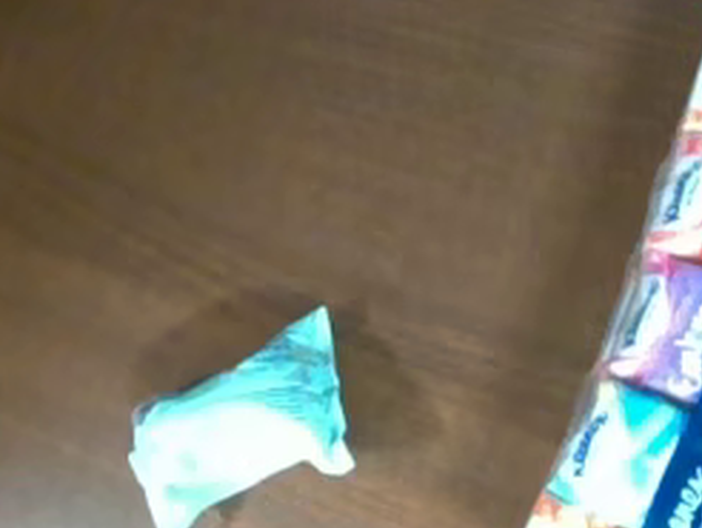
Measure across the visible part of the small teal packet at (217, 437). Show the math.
Real size ≈ 10.8 cm
Edges: (135, 472), (338, 387)
Size in the image = √((338 - 135)² + (472 - 387)²) = 220 px
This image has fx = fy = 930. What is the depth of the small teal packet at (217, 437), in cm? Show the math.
Distance from the camera = focal length · real size / size in the image = 930 · 10.8 / 220 = 45.7 cm
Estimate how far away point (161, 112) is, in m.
0.52
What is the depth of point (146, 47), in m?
0.53
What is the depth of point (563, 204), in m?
0.45
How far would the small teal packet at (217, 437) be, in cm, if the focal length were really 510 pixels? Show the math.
Distance from the camera = focal length · real size / size in the image = 510 · 10.8 / 220 = 25.0 cm
